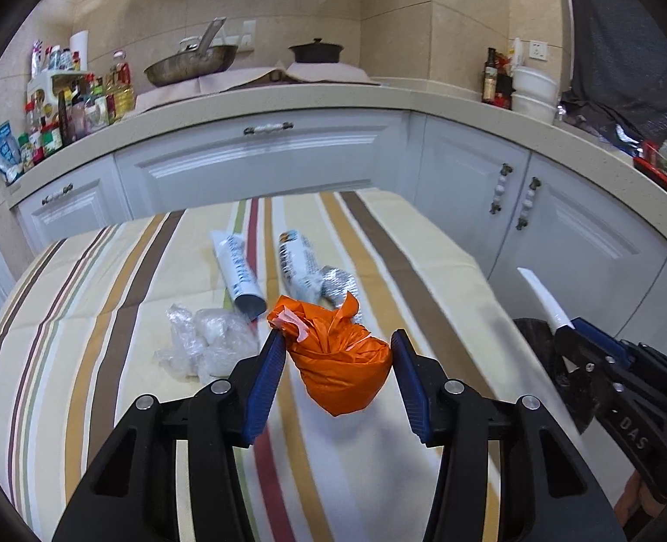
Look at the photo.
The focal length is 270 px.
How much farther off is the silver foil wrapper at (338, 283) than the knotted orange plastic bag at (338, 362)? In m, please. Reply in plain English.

By about 0.127 metres.

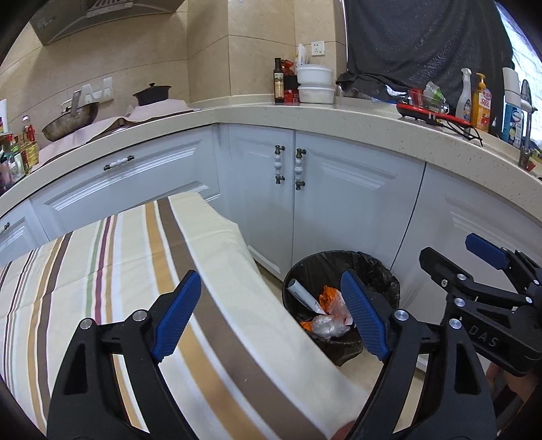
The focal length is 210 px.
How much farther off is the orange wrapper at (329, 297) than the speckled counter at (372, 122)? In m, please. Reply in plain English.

By about 0.138 metres.

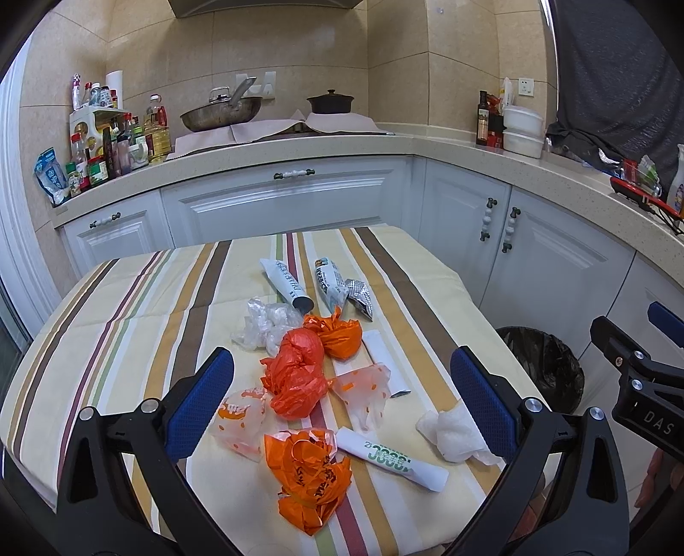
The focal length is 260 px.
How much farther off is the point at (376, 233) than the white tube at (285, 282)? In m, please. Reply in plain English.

By about 0.201 metres.

